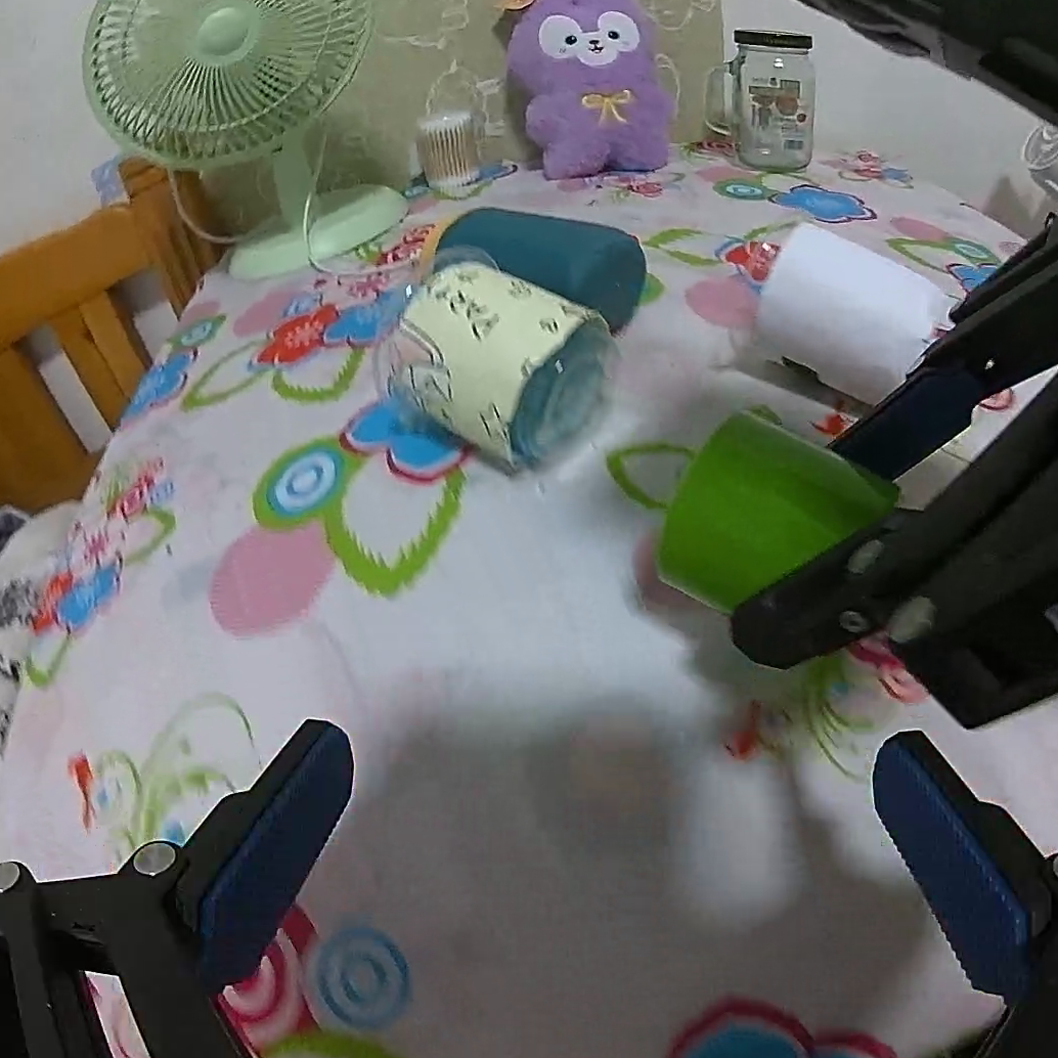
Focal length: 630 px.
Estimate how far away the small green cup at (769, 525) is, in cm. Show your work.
Real size ≈ 4.6 cm
Opposite edges: (724, 612), (813, 444)
Size in pixels = √((813 − 724)² + (612 − 444)²) = 190 px
Depth = focal length × real size / size in pixels = 630 × 4.6 / 190 = 15.3 cm
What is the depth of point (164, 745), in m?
0.17
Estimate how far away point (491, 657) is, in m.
0.19
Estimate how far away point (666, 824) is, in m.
0.15
